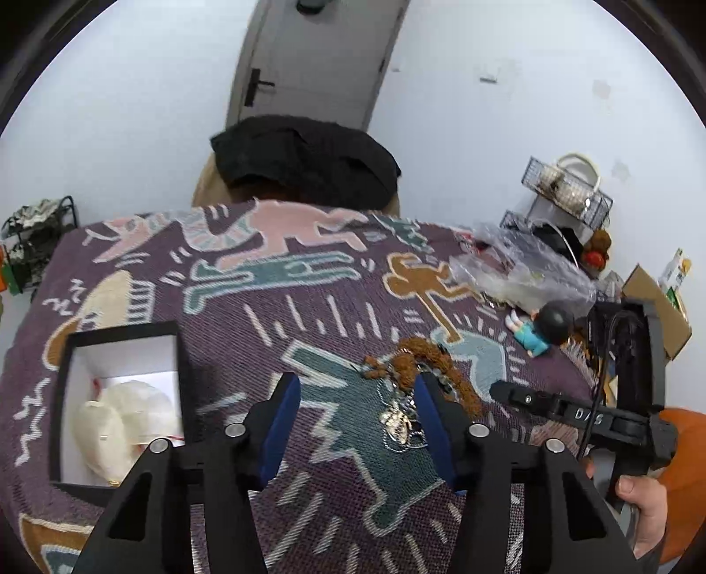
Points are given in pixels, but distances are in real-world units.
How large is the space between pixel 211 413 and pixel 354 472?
11.7 centimetres

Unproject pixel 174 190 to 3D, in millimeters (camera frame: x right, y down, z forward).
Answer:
(-1063, -685, 1235)

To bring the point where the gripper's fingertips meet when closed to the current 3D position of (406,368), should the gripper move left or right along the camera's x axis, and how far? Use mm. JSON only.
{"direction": "right", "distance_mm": 42}

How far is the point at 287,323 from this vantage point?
0.268 metres

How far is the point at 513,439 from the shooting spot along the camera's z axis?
0.714 ft

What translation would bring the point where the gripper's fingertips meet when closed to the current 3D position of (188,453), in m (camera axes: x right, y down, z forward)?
(-0.054, 0.012, -0.065)

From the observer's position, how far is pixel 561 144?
0.573 m

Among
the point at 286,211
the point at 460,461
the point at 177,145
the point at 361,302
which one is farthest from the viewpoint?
the point at 177,145

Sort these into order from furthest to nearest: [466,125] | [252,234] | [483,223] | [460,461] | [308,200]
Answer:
[466,125] → [308,200] → [483,223] → [252,234] → [460,461]

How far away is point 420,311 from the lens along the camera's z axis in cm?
34.1

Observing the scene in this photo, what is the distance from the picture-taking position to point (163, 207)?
125.8 centimetres

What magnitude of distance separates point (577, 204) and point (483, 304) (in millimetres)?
508

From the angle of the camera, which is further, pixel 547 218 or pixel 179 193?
pixel 179 193

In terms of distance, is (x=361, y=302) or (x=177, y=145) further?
(x=177, y=145)

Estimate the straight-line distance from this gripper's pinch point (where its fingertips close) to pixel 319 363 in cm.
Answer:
11.7

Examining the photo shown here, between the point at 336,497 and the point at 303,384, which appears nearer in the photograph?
the point at 336,497

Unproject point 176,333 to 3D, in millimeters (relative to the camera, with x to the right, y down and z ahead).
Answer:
(-122, 18, 156)

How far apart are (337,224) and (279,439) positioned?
41.8cm

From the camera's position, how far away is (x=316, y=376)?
230 mm

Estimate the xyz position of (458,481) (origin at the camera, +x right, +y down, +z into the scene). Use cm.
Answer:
(3.0, 5.2, 6.4)

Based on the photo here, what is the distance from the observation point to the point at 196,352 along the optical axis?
21.0 centimetres

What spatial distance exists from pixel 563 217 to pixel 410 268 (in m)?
0.653

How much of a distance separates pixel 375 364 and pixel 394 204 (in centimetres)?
52.9

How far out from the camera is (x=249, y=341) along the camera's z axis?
9.36 inches

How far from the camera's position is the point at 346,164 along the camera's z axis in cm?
58.7

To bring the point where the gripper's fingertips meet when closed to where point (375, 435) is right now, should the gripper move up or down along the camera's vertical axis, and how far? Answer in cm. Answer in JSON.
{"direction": "down", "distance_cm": 6.8}

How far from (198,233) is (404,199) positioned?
1177 mm
